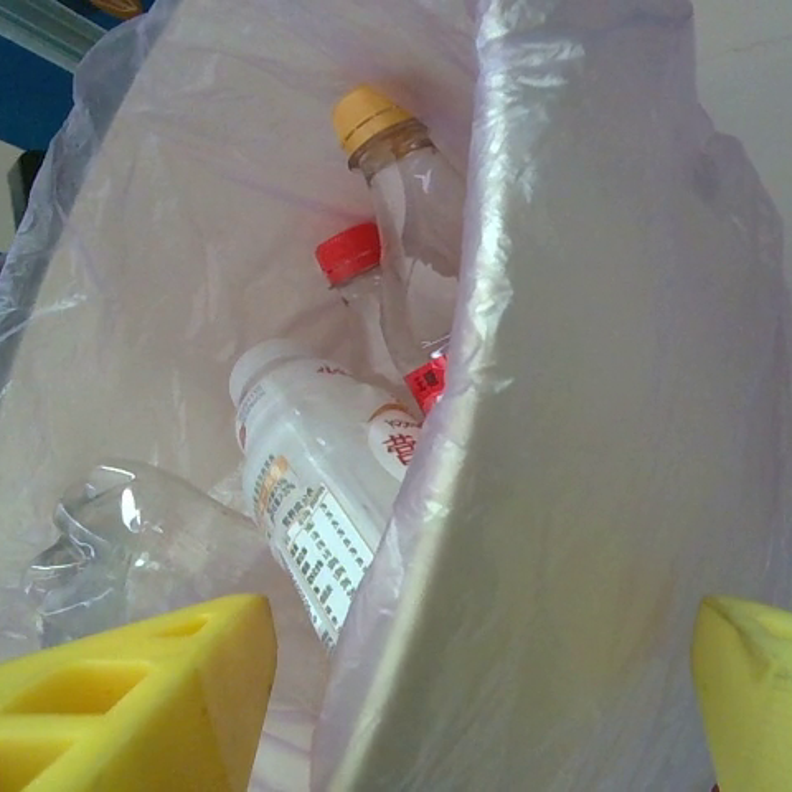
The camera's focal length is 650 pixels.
With the bottle at (418, 190) as reference, camera depth of the bin at (608, 471): closer.
Since the bottle at (418, 190) won't move, the bin at (608, 471) must go to the left in the image to meet it.
